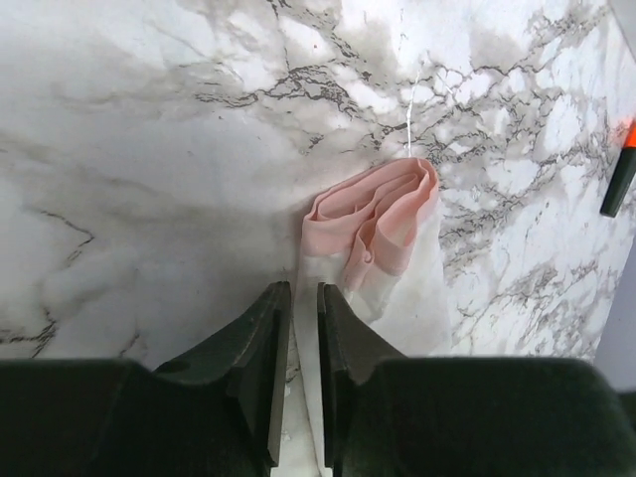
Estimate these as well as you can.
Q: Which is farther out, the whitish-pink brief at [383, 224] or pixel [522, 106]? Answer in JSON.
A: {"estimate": "pixel [522, 106]"}
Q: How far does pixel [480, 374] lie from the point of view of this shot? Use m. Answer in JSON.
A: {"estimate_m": 0.033}
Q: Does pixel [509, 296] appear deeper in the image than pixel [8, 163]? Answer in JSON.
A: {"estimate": true}
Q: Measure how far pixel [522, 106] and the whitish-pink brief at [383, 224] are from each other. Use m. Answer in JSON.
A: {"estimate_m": 0.167}
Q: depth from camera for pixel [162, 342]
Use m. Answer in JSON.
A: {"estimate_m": 0.131}
